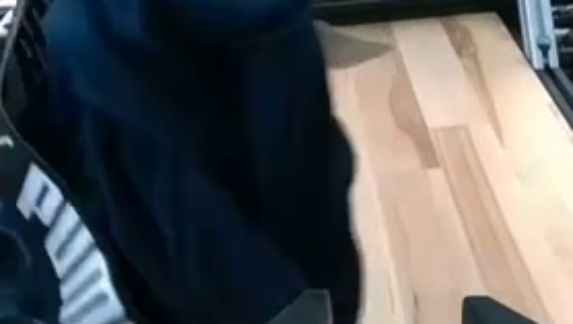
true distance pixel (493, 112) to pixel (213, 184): 33 centimetres.
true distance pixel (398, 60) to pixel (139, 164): 39 centimetres.
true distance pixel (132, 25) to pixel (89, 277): 8 centimetres.
